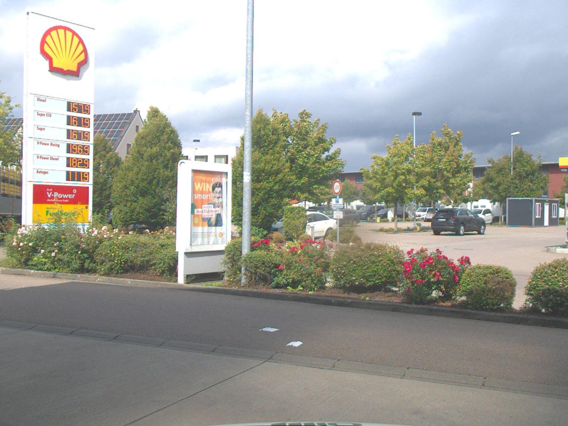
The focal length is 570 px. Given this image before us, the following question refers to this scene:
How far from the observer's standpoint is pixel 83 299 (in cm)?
1056

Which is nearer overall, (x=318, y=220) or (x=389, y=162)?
(x=318, y=220)

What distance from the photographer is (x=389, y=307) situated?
30.5ft

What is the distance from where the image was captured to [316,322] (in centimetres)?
832

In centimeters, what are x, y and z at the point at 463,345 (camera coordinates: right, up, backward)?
(212, -149, -679)

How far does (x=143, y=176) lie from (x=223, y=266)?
772 inches

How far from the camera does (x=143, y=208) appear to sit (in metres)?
32.0

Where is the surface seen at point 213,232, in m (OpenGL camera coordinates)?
(-1.67, -0.44, -13.56)

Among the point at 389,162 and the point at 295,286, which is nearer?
the point at 295,286

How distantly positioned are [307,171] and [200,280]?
17.8 metres

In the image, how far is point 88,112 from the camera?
58.9 feet

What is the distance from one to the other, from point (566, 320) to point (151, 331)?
5.72m

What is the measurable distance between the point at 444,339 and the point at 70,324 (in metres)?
5.06

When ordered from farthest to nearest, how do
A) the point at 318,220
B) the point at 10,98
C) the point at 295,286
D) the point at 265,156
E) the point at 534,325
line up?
the point at 10,98 → the point at 318,220 → the point at 265,156 → the point at 295,286 → the point at 534,325

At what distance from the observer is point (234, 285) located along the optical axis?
12.0 m

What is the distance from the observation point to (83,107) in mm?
17710

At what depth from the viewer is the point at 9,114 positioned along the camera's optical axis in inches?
2374

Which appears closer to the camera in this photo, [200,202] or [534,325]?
[534,325]

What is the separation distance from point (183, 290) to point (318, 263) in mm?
2880

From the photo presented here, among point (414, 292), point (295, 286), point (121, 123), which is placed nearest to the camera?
point (414, 292)

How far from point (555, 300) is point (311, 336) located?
3682mm

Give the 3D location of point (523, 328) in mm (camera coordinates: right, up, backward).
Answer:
(3298, -1520, -7906)

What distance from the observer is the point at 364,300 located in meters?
9.69
